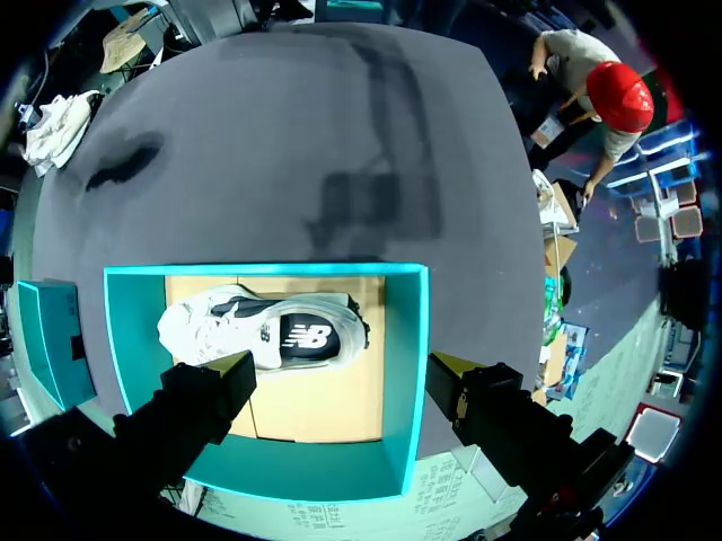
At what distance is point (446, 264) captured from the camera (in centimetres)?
34.9

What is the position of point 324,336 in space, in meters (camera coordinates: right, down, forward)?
(-0.034, 0.081, 0.283)

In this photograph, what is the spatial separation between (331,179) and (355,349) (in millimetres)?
240

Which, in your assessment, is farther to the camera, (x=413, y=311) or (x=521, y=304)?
(x=521, y=304)

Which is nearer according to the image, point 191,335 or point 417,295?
point 417,295

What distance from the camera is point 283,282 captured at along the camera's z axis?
32.5 cm

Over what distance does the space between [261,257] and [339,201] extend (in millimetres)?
139

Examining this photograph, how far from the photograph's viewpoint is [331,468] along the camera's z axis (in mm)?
257

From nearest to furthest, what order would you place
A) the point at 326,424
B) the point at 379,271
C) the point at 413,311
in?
the point at 379,271 → the point at 413,311 → the point at 326,424

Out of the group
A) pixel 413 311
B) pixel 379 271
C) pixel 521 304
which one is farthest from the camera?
pixel 521 304

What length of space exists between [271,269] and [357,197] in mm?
196

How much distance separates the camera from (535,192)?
14.68 inches

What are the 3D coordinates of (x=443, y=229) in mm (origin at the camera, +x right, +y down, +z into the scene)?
(143, -63, 350)

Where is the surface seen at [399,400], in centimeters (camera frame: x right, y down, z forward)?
(5.7, 15.6, 25.0)

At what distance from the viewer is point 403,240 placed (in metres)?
0.344

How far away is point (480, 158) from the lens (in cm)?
36.0

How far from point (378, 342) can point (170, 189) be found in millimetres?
433

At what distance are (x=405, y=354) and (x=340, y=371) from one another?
0.129 m

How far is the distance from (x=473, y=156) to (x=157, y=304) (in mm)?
596

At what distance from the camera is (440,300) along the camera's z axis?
0.347m

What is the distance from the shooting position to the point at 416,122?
1.151 feet

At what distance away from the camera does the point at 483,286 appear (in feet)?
1.162
